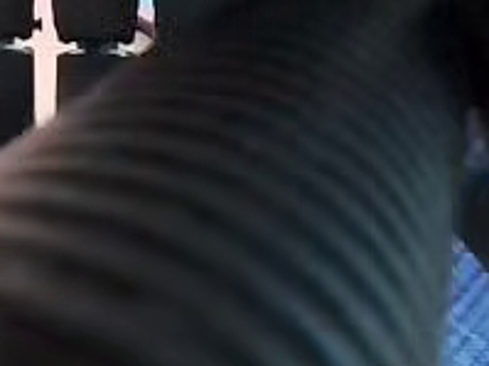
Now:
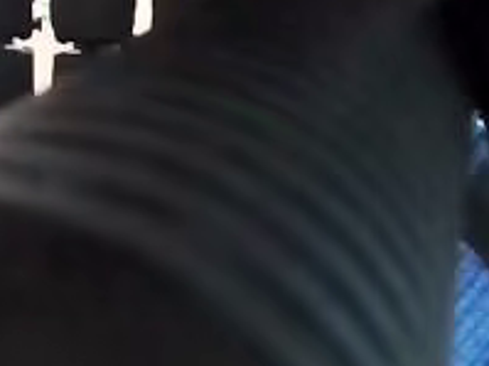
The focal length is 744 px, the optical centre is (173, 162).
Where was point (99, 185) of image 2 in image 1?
on the gripper
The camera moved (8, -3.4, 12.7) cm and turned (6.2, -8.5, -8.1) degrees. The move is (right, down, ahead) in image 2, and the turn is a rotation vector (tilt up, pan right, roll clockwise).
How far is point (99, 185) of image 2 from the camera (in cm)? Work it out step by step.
In image 1: it moves with the camera, so can't triangulate
Depth ≈ 4.6 cm
